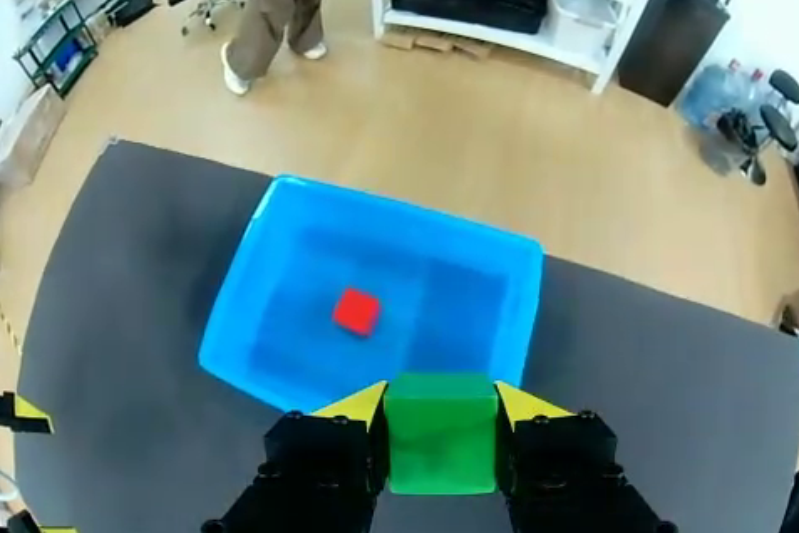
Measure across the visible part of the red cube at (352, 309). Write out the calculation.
Actual size: about 3.6 cm
Edge pixels: (337, 301), (377, 322)
Size in pixels = sqrt((377 - 337)^2 + (322 - 301)^2) = 45 px
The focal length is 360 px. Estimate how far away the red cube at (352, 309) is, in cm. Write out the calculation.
Depth = focal length * actual size / size in pixels = 360 * 3.6 / 45 = 28.8 cm
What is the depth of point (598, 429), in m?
0.080
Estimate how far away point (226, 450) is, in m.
0.242
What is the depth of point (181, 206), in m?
0.326
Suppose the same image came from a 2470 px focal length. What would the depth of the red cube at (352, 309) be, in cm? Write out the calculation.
Depth = focal length * actual size / size in pixels = 2470 * 3.6 / 45 = 197.6 cm
